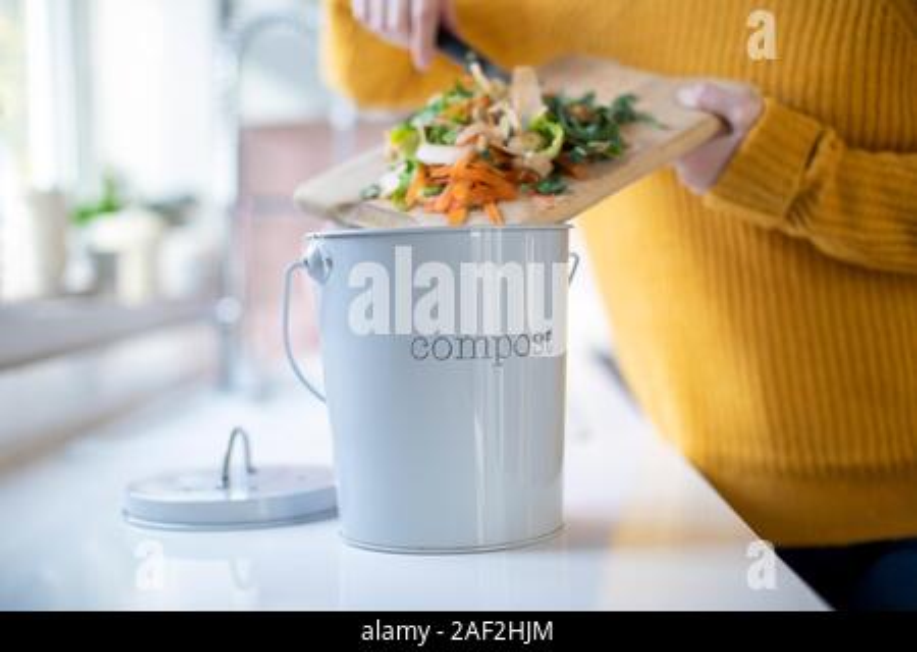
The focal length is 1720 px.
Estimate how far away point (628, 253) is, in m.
1.693
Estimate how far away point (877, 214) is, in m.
1.435
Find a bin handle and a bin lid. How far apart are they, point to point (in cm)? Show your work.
Bin handle: pixel (286, 333), depth ≈ 127.3 cm
Bin lid: pixel (231, 496), depth ≈ 134.6 cm
Offset across the image ≈ 13.8 cm
Depth offset = 134.6 − 127.3 = 7.3 cm
Total distance = √(offset across the image² + depth offset²) = √(13.8² + 7.3²) = 15.6 cm
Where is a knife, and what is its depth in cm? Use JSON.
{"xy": [465, 53], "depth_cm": 167.6}
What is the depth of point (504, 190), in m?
1.293
